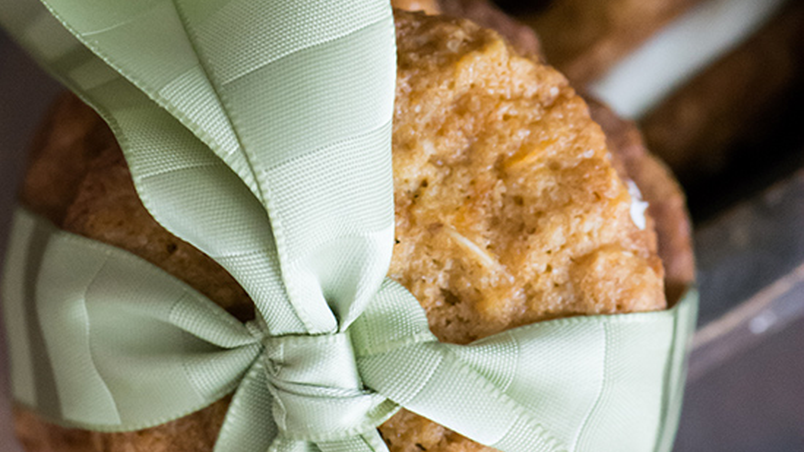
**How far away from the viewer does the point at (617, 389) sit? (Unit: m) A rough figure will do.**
0.19 metres

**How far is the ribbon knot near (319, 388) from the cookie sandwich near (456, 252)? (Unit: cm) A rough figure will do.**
2 centimetres

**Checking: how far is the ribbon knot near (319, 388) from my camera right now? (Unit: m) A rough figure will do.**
0.18 metres

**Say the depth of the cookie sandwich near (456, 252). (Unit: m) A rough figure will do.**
0.19 metres

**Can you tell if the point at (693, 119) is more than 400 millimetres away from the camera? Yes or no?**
no

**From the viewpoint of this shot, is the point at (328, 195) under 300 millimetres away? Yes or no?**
yes

